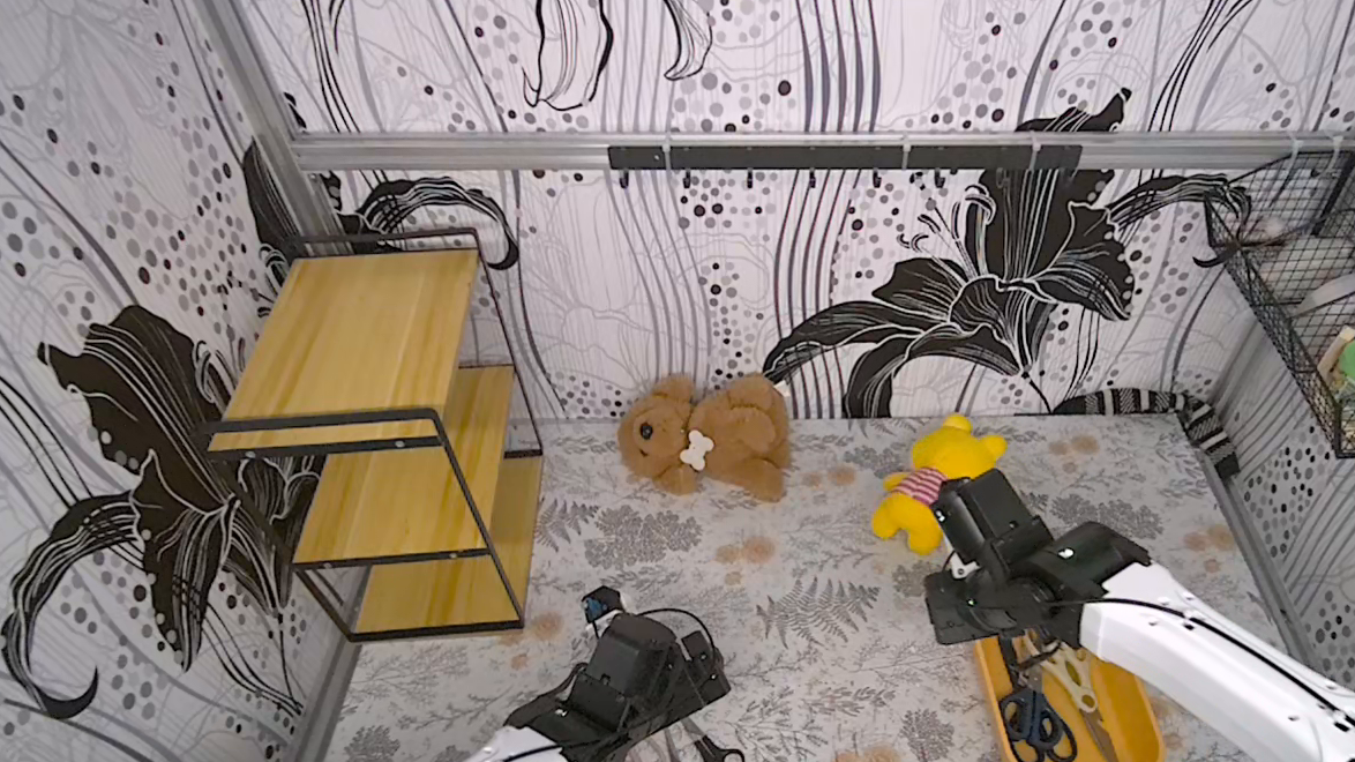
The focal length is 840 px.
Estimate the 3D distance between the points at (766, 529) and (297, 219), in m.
0.670
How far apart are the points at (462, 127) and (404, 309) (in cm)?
23.1
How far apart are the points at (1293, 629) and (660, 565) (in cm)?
80.2
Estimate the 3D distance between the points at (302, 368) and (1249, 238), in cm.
108.1
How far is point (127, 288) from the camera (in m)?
0.721
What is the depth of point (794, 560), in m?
1.083
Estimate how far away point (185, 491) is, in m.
0.796
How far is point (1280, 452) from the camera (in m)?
1.125
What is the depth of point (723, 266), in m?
1.080
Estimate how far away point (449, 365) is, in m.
0.813
